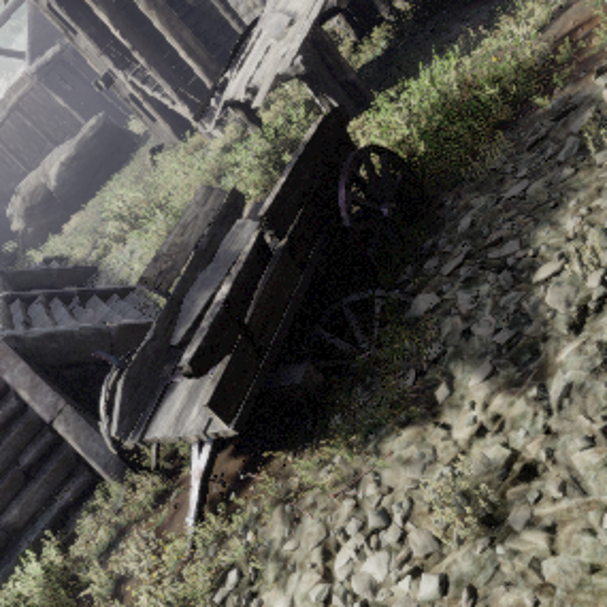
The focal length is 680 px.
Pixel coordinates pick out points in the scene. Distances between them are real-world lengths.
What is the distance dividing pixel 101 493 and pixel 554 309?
4632 millimetres

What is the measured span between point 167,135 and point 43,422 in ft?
43.0

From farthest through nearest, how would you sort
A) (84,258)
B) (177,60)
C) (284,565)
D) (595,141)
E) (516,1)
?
(84,258)
(177,60)
(516,1)
(595,141)
(284,565)

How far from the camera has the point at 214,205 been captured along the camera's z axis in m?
7.16

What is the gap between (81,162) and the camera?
26155mm

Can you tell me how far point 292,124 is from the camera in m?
10.3

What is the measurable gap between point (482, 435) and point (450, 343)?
899 millimetres

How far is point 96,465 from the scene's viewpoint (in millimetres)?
6650

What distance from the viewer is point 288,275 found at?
531cm

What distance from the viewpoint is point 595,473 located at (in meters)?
3.20

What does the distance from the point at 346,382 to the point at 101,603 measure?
2642mm

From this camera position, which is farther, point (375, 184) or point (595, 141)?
point (375, 184)

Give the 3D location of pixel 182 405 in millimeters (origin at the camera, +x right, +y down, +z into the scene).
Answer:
(-983, 828, 5296)

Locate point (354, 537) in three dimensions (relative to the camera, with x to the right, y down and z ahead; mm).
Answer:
(279, 1363, 3886)

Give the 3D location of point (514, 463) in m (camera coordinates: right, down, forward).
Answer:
(1.05, 0.83, 3.55)

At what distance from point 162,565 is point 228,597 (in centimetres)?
79

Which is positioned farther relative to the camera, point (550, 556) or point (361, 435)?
point (361, 435)

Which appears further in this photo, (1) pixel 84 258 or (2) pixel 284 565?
(1) pixel 84 258

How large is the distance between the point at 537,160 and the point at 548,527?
10.5 feet

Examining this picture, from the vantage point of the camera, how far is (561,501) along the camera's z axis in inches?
127

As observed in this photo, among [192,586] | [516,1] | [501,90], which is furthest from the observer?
[516,1]

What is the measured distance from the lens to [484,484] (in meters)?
3.37

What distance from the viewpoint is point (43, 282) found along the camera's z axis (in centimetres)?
1503
